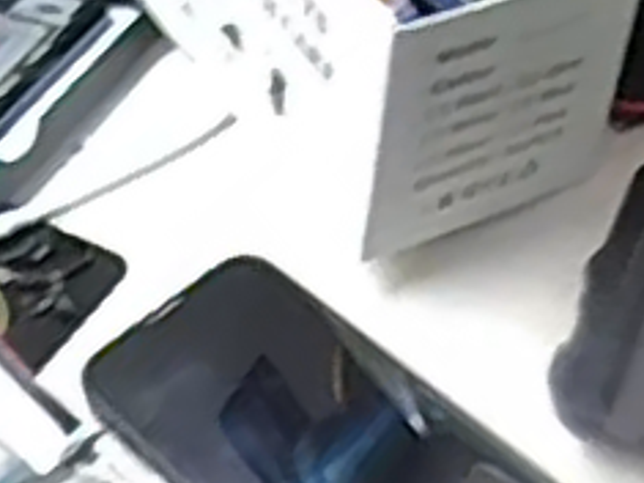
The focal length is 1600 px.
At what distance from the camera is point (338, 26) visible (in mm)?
474

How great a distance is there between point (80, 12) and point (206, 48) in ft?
0.26

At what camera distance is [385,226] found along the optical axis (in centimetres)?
50.7

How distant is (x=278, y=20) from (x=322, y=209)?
61mm

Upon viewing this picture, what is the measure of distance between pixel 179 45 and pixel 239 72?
37 millimetres

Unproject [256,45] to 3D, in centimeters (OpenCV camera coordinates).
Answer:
(-2.2, -6.5, 52.9)

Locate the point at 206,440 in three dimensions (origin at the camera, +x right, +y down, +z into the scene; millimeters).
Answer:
(-60, 103, 844)

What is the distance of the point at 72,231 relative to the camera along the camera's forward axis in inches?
22.08

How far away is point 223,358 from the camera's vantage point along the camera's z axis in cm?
83.5

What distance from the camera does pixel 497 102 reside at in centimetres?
48.6

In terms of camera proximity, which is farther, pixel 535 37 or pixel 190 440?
pixel 190 440

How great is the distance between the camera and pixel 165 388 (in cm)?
83.3

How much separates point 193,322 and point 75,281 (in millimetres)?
295

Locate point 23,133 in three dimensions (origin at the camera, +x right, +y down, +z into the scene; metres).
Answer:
(-0.104, -0.038, 0.563)

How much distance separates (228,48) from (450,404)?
154 mm

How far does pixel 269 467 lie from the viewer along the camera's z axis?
851 millimetres

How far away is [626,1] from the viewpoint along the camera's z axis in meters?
0.49

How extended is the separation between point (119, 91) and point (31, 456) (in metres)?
0.17

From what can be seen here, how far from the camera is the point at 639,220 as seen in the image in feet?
1.68
